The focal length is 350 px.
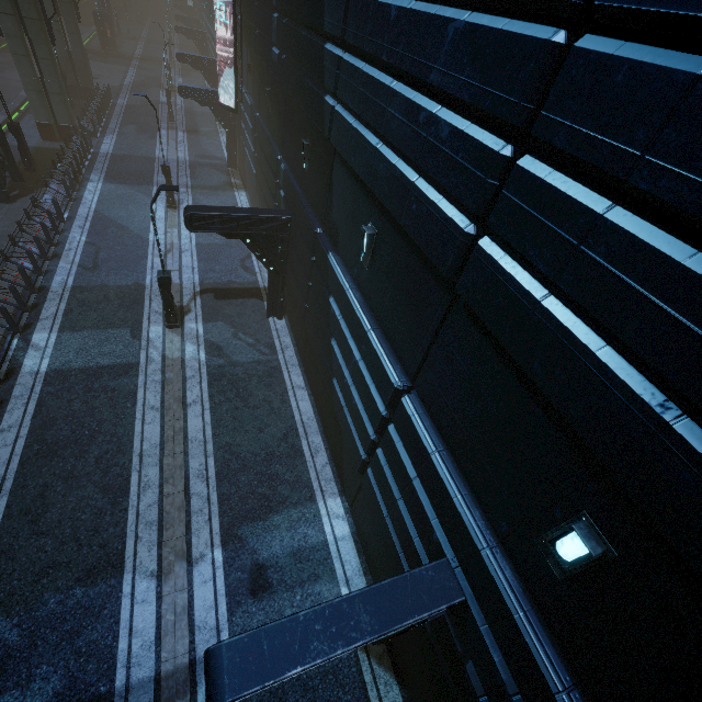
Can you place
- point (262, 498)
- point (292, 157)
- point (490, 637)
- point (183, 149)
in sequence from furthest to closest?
point (183, 149) → point (292, 157) → point (262, 498) → point (490, 637)

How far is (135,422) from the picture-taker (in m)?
11.3

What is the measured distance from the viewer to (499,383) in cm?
450

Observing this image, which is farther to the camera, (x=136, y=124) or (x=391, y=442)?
(x=136, y=124)

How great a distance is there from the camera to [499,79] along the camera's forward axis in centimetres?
379

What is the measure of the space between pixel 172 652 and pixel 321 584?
3536 mm

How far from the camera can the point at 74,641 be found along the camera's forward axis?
7586 millimetres

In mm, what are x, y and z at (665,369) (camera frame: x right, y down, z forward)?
(2373, 137, 2650)

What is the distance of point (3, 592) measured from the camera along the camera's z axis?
7902 mm

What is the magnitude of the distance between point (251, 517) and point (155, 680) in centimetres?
366

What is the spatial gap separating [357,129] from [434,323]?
14.7 ft

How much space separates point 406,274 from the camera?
20.8 feet

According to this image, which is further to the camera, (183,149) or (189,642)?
(183,149)

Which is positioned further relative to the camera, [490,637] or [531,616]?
[490,637]

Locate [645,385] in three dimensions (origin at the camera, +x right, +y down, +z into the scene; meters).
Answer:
(2.38, 0.28, 2.84)

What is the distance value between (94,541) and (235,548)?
3465 mm

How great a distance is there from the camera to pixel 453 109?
15.7ft

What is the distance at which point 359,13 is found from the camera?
6.56 metres

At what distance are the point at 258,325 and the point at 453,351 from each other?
1183cm

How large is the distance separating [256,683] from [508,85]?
7291mm

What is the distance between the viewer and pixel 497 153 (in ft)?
12.8

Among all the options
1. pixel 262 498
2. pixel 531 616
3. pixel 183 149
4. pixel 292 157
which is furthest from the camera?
pixel 183 149

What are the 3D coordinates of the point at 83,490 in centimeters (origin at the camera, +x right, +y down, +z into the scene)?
(-734, 384, 965)
